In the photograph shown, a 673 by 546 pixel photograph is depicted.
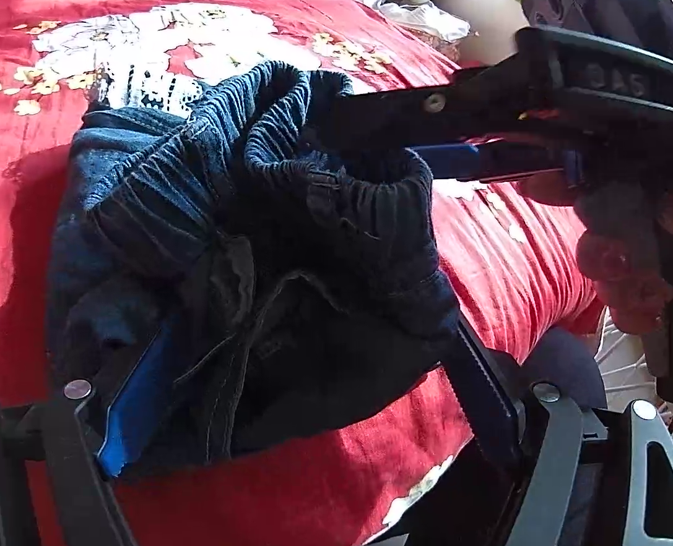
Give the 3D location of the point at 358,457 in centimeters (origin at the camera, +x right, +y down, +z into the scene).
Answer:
(1.2, 9.0, 17.0)

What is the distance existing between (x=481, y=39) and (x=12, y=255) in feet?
6.28

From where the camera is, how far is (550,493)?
0.163ft

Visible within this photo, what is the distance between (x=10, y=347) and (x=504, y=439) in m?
0.19

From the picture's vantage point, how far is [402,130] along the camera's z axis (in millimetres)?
98

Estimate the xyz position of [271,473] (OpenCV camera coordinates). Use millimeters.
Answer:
(-26, 89, 150)

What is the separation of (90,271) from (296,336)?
7.8 cm

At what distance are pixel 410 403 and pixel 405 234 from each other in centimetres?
12.6

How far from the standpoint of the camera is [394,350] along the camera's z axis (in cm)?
11.3

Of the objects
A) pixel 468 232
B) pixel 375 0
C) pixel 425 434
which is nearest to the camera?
pixel 425 434

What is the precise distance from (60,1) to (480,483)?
683 mm

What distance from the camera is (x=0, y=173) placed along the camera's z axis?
0.16 meters

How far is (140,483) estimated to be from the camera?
0.12 metres

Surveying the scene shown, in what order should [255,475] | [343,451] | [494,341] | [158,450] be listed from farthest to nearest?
[494,341] → [343,451] → [255,475] → [158,450]

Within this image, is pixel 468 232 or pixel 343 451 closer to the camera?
pixel 343 451

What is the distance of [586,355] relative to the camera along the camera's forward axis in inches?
11.88

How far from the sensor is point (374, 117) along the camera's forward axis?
101mm

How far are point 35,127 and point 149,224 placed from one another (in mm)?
187

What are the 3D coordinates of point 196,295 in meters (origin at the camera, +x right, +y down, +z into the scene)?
(-0.044, 0.008, 0.115)

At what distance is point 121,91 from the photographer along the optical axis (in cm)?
16.5

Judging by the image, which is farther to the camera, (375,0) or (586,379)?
(375,0)

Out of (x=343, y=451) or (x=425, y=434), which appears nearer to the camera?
(x=343, y=451)

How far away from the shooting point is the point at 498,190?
329mm
